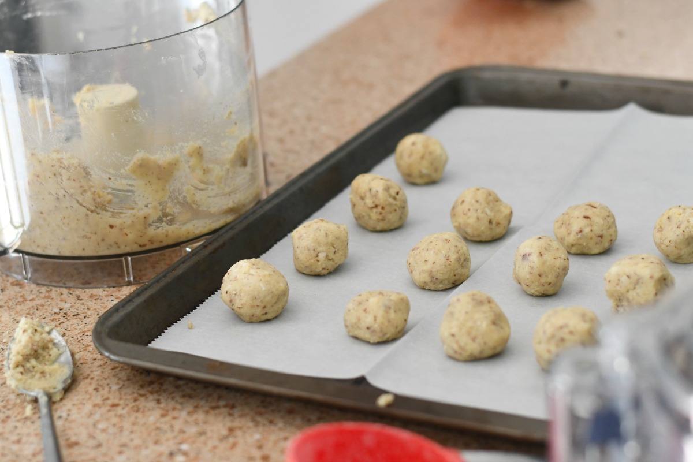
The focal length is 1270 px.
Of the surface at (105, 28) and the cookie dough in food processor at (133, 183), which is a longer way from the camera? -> the surface at (105, 28)
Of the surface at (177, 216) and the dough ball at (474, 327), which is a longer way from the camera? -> the surface at (177, 216)
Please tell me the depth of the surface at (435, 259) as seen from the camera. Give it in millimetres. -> about 766 millimetres
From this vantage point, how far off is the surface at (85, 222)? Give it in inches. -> about 30.9 inches
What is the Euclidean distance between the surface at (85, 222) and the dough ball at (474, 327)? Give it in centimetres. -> about 25.8 centimetres
